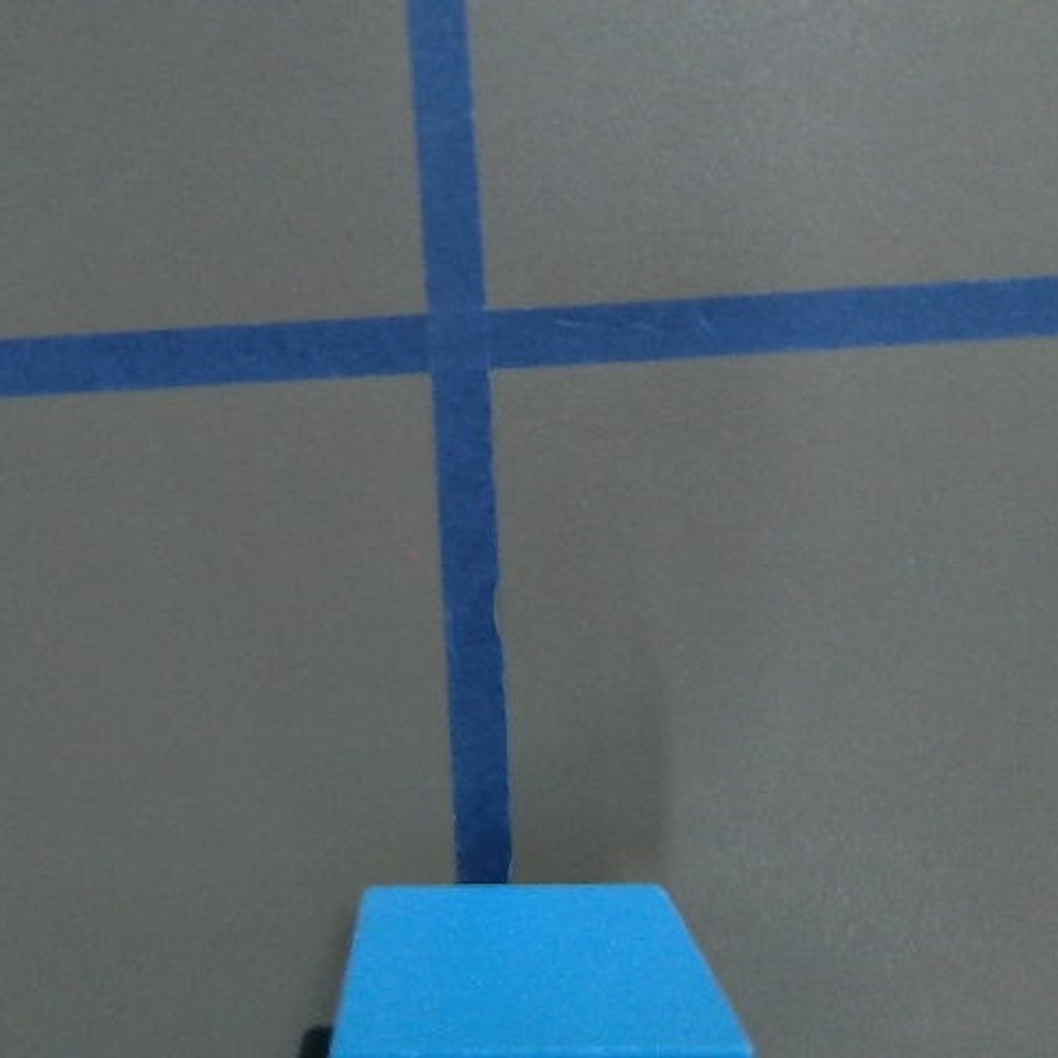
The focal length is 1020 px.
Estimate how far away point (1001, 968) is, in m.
0.18
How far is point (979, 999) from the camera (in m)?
0.18
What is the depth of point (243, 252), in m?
0.17
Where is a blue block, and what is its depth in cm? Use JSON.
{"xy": [463, 970], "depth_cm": 13.6}
